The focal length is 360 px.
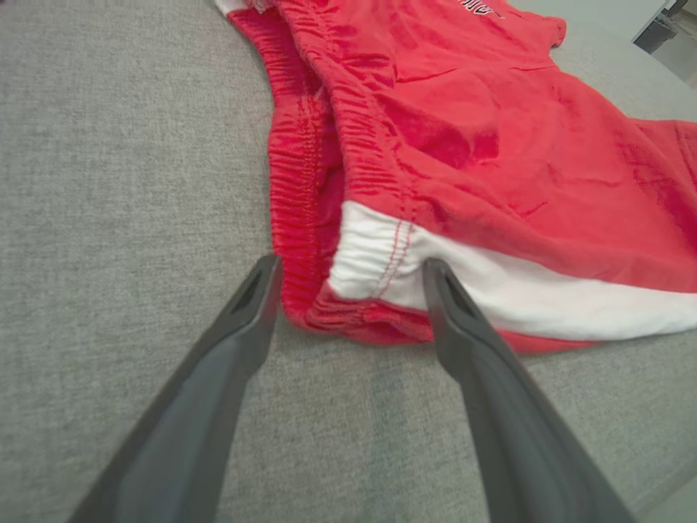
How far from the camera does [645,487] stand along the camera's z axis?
0.14 metres

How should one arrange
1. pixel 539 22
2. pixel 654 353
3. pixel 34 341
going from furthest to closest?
pixel 539 22
pixel 654 353
pixel 34 341

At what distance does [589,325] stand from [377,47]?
0.14 m

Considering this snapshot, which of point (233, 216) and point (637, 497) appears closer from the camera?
point (233, 216)

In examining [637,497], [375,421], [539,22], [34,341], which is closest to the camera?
[34,341]

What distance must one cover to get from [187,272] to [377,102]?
0.09 metres

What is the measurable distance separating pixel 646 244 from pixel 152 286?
0.774 ft

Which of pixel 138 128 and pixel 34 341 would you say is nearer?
pixel 34 341

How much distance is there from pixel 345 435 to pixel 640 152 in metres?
0.24

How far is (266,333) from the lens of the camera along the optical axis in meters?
0.08

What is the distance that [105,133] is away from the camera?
11.6cm

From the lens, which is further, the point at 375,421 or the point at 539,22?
the point at 539,22

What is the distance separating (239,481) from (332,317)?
4.9cm

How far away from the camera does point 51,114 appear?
0.11m

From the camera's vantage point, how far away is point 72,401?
8.4 cm

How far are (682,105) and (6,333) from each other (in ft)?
1.78

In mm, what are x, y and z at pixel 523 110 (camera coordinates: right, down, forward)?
(104, -89, 206)

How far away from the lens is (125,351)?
0.09m

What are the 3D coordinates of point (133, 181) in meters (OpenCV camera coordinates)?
(-0.070, -0.026, 0.112)

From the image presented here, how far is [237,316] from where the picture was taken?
0.08 m

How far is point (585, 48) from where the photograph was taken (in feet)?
1.12

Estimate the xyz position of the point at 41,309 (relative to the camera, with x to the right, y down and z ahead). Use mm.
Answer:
(-80, 13, 89)

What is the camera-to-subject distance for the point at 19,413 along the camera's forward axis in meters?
0.08
